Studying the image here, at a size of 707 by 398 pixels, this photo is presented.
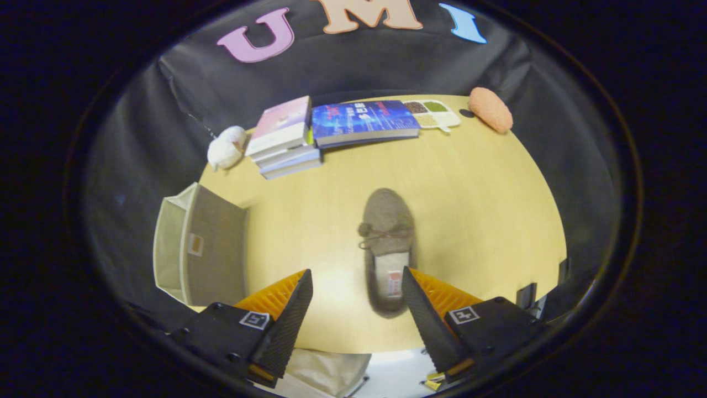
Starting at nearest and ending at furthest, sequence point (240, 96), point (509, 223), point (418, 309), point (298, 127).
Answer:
point (418, 309), point (509, 223), point (298, 127), point (240, 96)

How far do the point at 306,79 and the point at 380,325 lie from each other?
2.991 ft

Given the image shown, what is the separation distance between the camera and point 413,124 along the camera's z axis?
401 mm

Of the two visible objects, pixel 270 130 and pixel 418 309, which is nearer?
pixel 418 309

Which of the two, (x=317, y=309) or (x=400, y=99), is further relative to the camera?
(x=400, y=99)

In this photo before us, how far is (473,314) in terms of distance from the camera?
60 millimetres

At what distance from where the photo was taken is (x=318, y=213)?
37.5 centimetres

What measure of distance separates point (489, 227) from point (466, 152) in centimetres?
23.3

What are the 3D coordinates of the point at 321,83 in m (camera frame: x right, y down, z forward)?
(-0.151, -0.579, 0.568)

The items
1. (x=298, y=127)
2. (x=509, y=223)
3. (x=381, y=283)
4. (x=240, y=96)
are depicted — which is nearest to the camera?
(x=381, y=283)

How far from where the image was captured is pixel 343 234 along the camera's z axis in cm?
34.3

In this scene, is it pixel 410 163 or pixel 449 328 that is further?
pixel 410 163

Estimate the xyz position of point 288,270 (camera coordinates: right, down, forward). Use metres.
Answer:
(-0.140, 0.146, 0.322)

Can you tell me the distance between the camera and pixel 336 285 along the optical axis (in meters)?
0.295

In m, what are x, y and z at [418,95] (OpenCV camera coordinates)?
(0.234, -0.486, 0.545)

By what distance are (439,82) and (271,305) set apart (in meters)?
0.912

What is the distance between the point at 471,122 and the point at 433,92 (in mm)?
310

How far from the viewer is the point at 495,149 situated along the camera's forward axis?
385mm

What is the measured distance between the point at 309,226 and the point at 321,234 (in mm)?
36

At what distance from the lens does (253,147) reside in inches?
15.13

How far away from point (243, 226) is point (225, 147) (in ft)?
1.070

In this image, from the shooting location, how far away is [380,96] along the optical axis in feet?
2.122

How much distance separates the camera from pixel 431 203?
13.56 inches
